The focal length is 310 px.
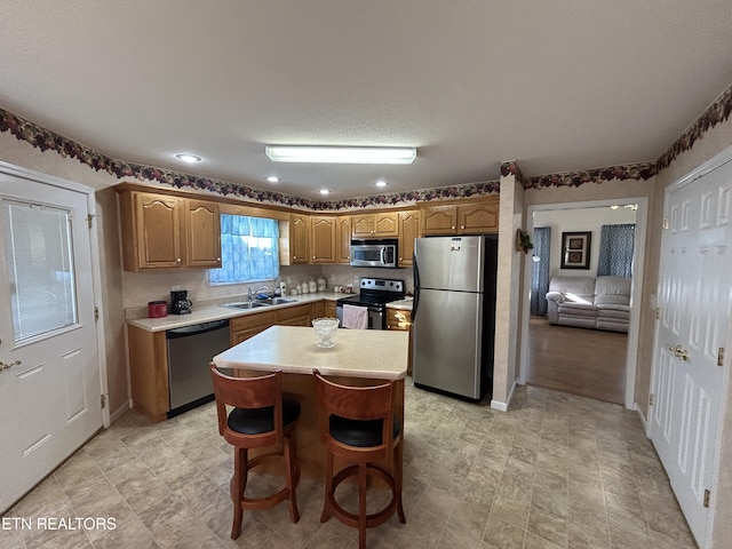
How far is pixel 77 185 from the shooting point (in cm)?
239

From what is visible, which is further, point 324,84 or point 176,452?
point 176,452

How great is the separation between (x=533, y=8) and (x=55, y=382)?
3480 mm

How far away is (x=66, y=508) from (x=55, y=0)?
2.59 meters

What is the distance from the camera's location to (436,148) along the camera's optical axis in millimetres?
2461

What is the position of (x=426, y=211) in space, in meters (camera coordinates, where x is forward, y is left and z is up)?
(3.70, -0.72, 0.76)

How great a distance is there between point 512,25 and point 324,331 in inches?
71.4

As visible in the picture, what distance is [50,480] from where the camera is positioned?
209 cm

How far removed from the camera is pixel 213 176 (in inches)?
138

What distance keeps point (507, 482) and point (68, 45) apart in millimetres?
3301

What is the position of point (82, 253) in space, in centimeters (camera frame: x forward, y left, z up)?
(249, 227, 17)

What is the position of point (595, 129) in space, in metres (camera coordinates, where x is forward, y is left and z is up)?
(2.08, -1.54, 0.97)

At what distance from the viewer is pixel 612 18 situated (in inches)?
43.6

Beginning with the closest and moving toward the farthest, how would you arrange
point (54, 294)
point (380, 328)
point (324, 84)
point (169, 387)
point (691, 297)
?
point (324, 84)
point (691, 297)
point (54, 294)
point (169, 387)
point (380, 328)

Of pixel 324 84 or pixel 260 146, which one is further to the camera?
pixel 260 146

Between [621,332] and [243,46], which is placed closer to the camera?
[243,46]

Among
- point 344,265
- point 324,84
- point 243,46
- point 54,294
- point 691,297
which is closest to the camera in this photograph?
point 243,46

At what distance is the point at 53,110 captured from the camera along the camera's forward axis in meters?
1.87

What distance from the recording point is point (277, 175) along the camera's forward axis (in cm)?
339

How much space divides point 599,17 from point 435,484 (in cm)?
255

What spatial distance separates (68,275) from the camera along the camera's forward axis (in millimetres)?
2369

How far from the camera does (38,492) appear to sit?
1991 millimetres

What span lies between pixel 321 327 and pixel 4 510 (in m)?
2.11
